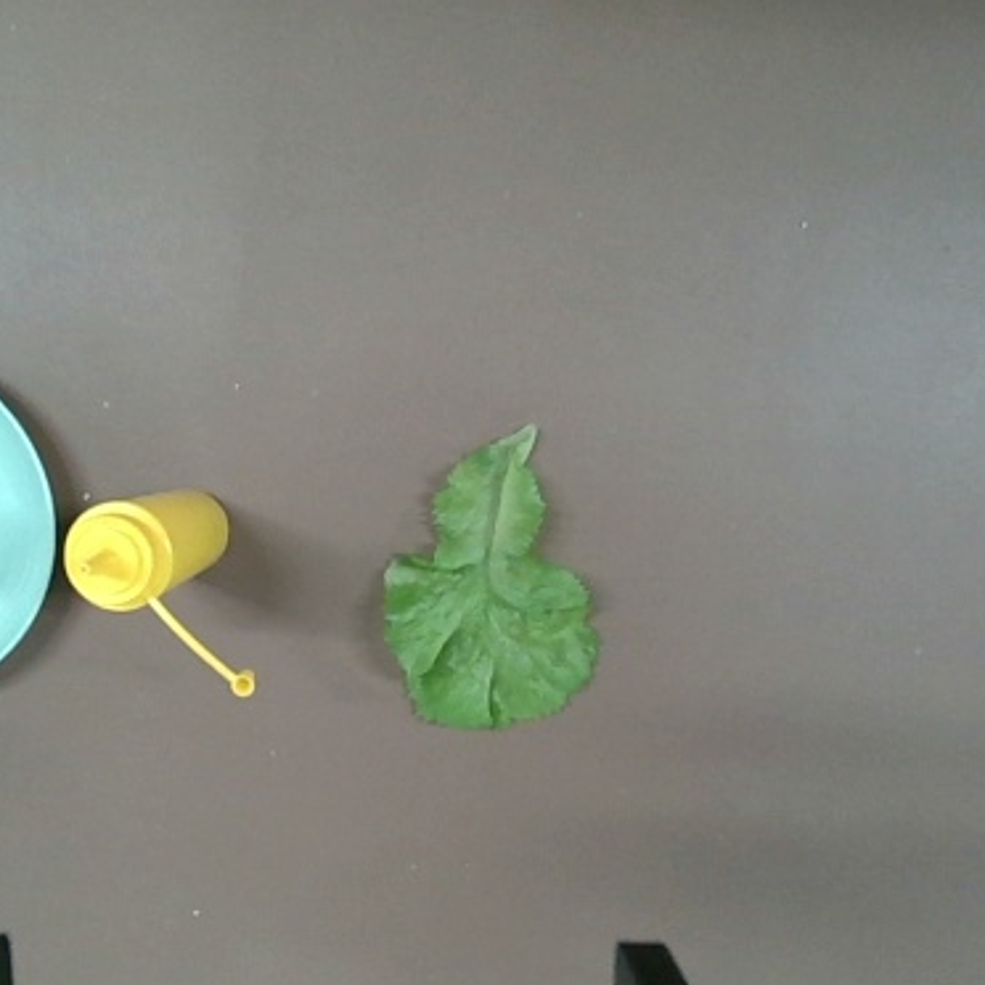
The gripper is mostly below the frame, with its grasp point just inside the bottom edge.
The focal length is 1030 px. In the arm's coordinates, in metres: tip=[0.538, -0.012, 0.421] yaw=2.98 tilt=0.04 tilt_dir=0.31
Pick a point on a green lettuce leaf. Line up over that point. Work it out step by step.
Green lettuce leaf: pixel (493, 639)
Where the gripper would land: (391, 599)
Offset right in the picture ≈ 0.057 m
Offset up in the picture ≈ -0.023 m
Picture right, in the arm's axes = (cos(yaw), sin(yaw)) = (cos(2.98), sin(2.98)) = (-0.987, 0.161)
Picture up, in the arm's axes = (-sin(yaw), cos(yaw)) = (-0.161, -0.987)
Move = offset right × picture right + offset up × picture up = 0.057 × (-0.987, 0.161) + (-0.023) × (-0.161, -0.987) = (-0.053, 0.032) m
Goal = tip + move = (0.538, -0.012) + (-0.053, 0.032) = (0.485, 0.020) m
Length of the move = √((-0.053)² + 0.032²) = 0.062 m
Lined up before moving (within 0.02 m)? 0.062 ≥ 0.02, so no
